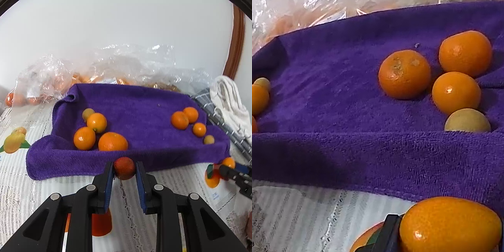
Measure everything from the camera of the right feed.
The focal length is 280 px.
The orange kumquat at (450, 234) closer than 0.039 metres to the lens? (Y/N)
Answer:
N
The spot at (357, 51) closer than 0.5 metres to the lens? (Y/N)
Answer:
Y
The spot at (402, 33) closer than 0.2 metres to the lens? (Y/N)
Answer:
N
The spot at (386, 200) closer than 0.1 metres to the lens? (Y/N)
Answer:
N
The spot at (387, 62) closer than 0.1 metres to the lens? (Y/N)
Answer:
N
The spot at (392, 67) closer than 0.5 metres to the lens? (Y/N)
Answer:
Y
